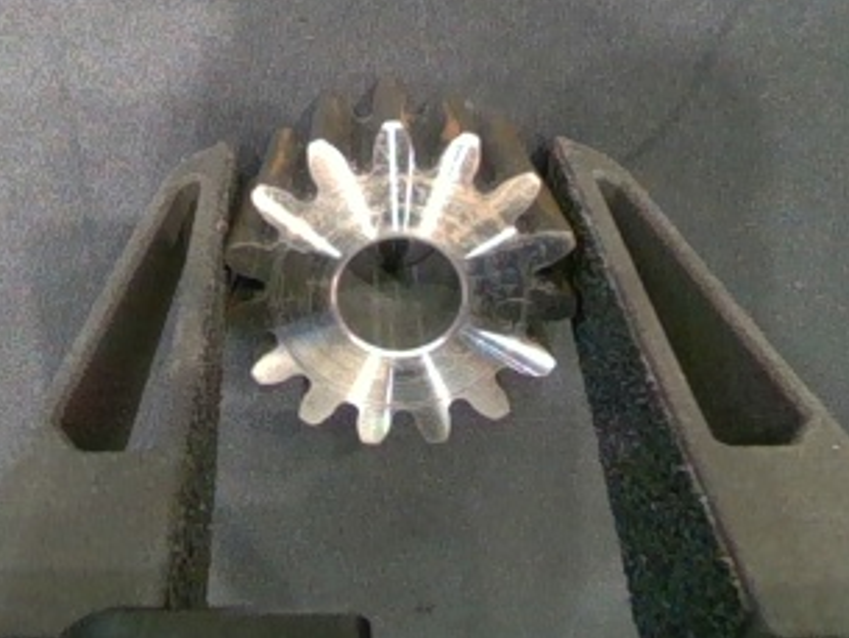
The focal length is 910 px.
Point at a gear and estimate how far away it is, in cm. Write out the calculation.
Pixel: (407, 266)
Edges: (403, 123), (407, 410)
Apparent span = √((407 - 403)² + (410 - 123)²) = 287 px
Real span ≈ 3.4 cm
Distance from the camera = focal length × real span / apparent span = 910 × 3.4 / 287 = 10.8 cm
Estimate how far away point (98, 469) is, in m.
0.07
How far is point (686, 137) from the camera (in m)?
0.12
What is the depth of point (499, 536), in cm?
14.9
